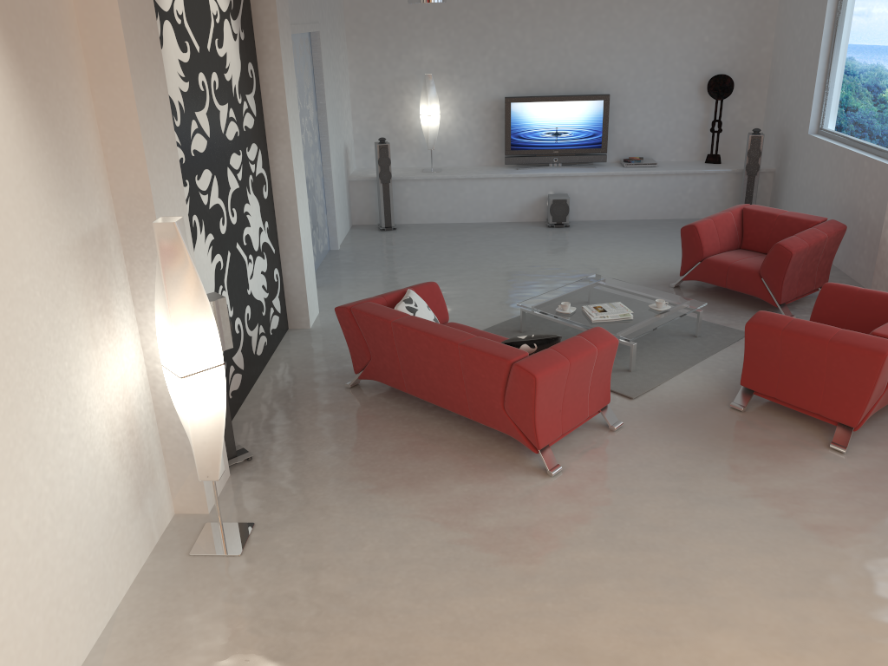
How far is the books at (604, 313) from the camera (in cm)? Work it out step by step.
Edge pixels: (586, 314), (631, 310)
Real size: about 37.5 cm
Apparent size = sqrt((631 - 586)^2 + (314 - 310)^2) = 45 px
Focal length: about 770 px
Distance from the camera = focal length * real size / apparent size = 770 * 37.5 / 45 = 641.7 cm
